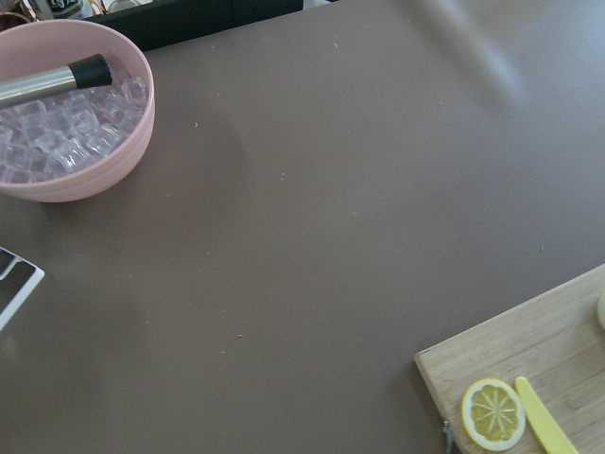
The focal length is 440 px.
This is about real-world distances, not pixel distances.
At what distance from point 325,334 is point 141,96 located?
30.0 centimetres

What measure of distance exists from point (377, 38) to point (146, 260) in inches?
16.42

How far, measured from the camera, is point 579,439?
394 millimetres

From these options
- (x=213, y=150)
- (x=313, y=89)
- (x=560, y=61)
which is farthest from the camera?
(x=560, y=61)

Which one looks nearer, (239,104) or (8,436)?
(8,436)

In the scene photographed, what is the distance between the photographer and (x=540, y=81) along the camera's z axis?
583 millimetres

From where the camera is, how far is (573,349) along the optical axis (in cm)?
42.3

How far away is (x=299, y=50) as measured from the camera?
576 millimetres

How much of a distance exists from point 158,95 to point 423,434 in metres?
0.47

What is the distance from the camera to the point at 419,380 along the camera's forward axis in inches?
16.36

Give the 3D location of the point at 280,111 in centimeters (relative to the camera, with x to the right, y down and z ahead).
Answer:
(-2.8, -14.4, 53.4)

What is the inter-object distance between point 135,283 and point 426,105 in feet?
1.31

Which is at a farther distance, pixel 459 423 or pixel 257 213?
pixel 257 213

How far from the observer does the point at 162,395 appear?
0.40 meters

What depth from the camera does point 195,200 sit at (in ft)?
1.57

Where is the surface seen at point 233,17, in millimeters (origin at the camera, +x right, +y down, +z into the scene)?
(-92, -278, 575)

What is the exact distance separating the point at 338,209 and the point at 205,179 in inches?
5.97

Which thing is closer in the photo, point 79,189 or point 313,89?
point 79,189

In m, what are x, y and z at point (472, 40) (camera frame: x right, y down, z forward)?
(0.233, -0.261, 0.606)

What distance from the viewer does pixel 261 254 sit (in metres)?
0.46

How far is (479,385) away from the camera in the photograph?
0.40m

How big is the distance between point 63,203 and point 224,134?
0.618ft

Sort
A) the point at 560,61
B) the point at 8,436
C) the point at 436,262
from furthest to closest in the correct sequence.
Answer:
the point at 560,61
the point at 436,262
the point at 8,436
